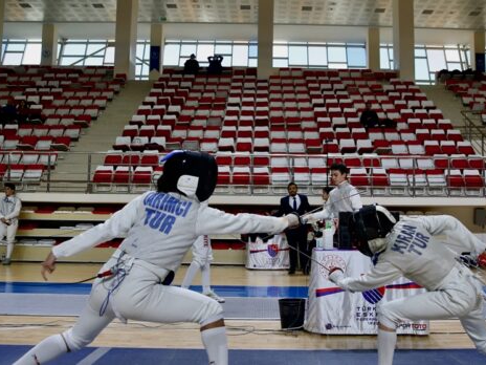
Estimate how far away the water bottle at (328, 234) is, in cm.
527.7
